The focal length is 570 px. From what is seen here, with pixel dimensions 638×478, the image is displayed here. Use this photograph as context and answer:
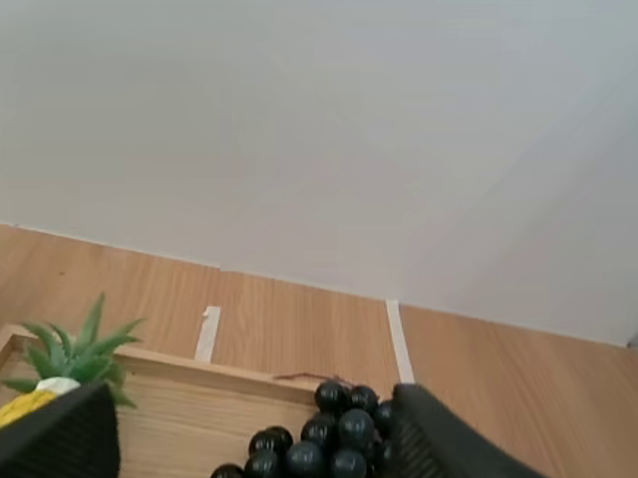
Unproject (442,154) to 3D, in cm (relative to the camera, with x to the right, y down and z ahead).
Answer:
(10.3, -7.0, 47.6)

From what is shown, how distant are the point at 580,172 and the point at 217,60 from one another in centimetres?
31.5

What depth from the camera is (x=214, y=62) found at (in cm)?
43.3

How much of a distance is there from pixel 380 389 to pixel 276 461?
0.16 meters

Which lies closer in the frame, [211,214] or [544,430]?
[544,430]

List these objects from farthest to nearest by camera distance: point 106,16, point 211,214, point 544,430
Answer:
point 211,214 > point 544,430 > point 106,16

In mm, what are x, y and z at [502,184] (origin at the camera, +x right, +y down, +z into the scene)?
(158, -47, 492)

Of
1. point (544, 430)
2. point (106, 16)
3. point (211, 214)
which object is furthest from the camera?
point (211, 214)

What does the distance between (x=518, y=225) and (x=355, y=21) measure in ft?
0.77

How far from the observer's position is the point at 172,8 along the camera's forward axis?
411mm

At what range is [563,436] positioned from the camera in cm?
45.2

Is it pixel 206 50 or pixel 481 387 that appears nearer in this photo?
pixel 206 50

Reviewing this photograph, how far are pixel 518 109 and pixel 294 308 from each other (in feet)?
0.82

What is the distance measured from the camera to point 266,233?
51.3cm

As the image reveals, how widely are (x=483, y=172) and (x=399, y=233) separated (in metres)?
0.09

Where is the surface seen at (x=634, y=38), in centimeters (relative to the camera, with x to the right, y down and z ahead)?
(23.8, -15.1, 42.9)

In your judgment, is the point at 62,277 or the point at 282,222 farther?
the point at 282,222

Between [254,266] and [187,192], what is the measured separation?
93mm

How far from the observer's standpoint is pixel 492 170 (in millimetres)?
485

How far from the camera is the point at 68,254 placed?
490 mm

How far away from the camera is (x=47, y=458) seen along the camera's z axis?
0.09 meters

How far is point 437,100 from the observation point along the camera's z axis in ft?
1.48

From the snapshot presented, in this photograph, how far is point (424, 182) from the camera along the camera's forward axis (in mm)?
490
